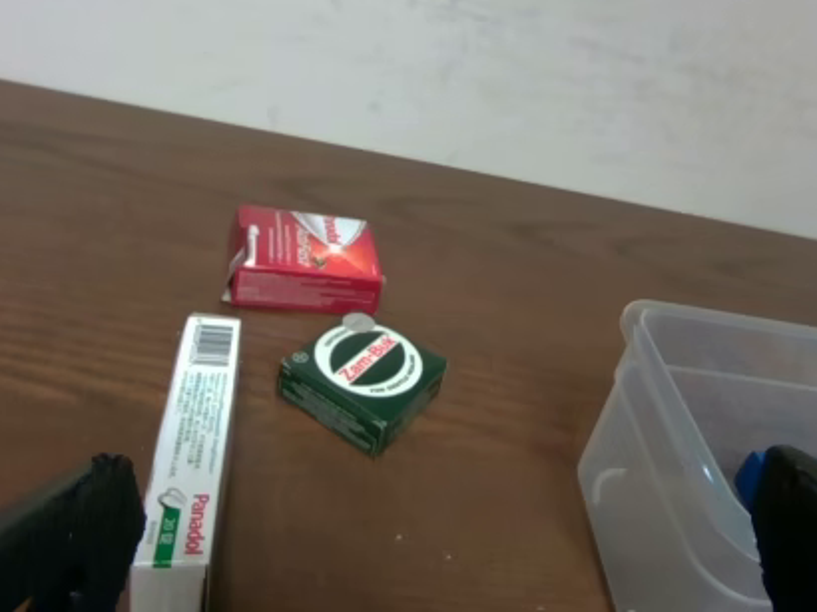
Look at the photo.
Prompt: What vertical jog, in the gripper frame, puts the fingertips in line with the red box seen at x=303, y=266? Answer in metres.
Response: 0.100 m down

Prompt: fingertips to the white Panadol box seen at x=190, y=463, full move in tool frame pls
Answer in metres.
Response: 0.084 m to the left, 0.092 m down, 0.100 m forward

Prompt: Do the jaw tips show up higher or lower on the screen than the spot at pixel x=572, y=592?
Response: higher

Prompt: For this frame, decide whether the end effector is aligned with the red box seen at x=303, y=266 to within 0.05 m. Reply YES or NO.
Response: NO

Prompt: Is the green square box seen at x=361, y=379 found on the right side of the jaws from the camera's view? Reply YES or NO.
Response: NO

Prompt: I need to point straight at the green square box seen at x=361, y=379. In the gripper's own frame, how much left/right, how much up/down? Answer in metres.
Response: 0.034 m to the left, 0.123 m down

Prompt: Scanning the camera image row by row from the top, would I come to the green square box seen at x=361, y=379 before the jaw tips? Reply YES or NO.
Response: YES

